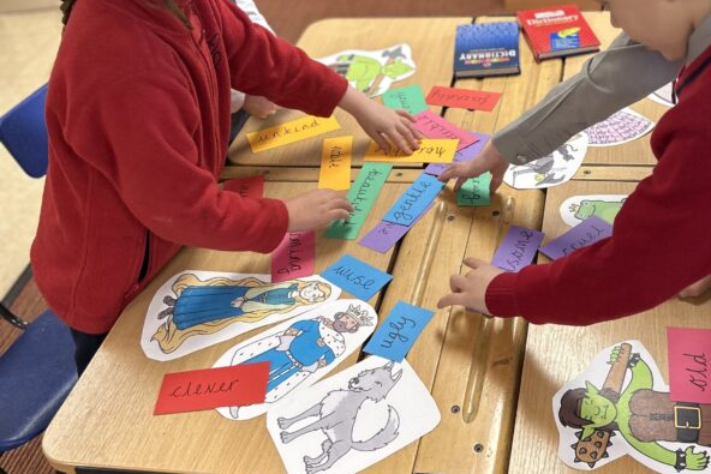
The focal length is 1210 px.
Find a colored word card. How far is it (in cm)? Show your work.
Position in the image: (213, 389)
Opposite edges: (157, 397), (268, 378)
Size in the image = √((268 − 157)² + (397 − 378)²) = 113 px
Physical size ≈ 13.3 cm
Distance = focal length × physical size ÷ size in the image = 1210 × 13.3 ÷ 113 = 142.4 cm
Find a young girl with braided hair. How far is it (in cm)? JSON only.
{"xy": [161, 88], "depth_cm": 148.9}
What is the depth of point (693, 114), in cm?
122.8
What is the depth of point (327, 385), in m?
1.423
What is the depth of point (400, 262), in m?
1.592
